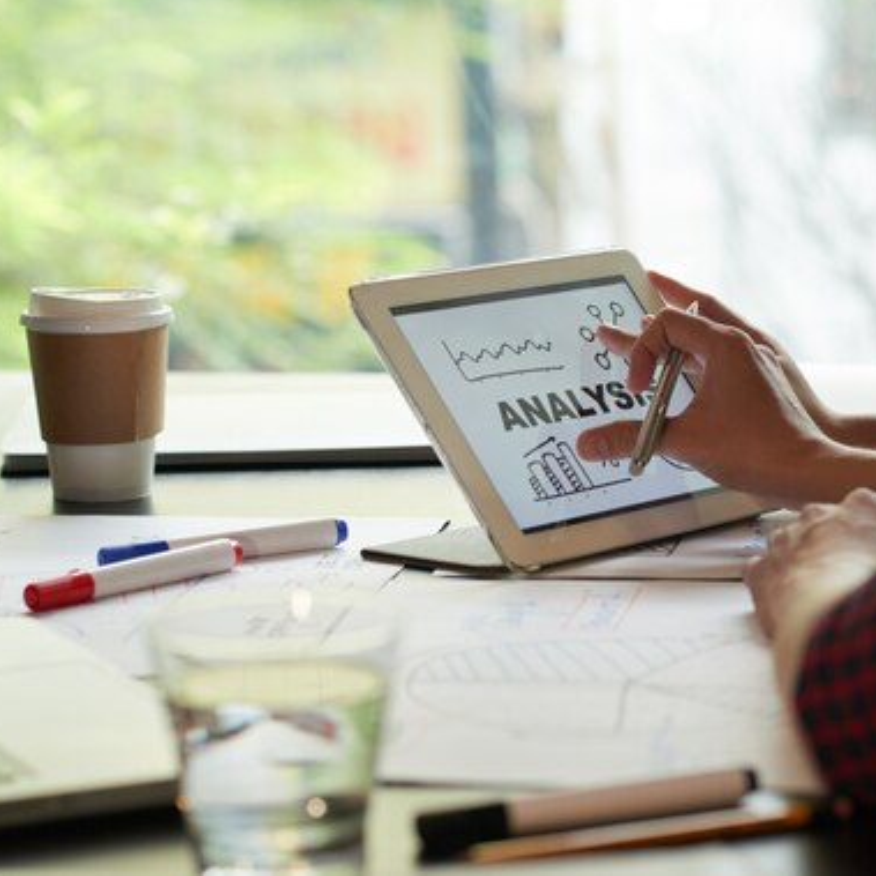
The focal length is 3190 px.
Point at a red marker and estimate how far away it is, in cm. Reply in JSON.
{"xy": [132, 574], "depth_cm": 155.6}
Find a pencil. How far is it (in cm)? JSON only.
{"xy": [666, 833], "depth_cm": 121.2}
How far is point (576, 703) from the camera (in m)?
1.36
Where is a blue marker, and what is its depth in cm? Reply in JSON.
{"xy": [246, 539], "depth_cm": 164.1}
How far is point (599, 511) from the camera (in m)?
1.65
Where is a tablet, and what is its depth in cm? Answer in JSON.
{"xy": [539, 403], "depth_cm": 167.3}
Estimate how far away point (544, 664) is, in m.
1.41
